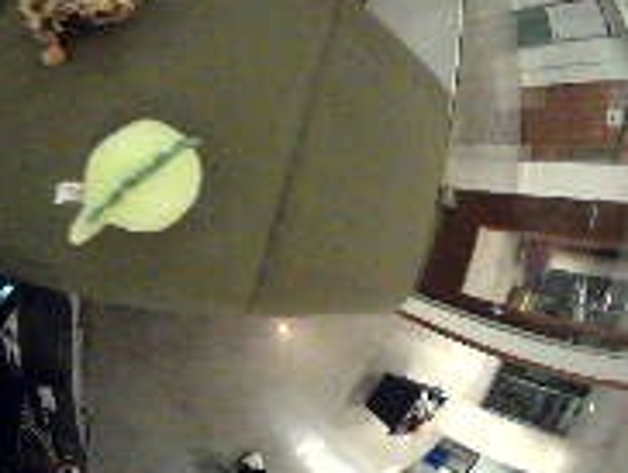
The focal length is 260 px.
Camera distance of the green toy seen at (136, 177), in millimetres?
218
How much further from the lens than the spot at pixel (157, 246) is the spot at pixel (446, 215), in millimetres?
1340
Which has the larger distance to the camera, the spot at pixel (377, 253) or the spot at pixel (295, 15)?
spot at pixel (377, 253)
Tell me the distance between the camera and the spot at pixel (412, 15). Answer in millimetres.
2071
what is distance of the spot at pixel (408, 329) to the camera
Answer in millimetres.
1776
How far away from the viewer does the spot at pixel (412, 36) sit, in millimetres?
2052
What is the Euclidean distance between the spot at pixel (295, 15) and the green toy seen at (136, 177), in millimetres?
413
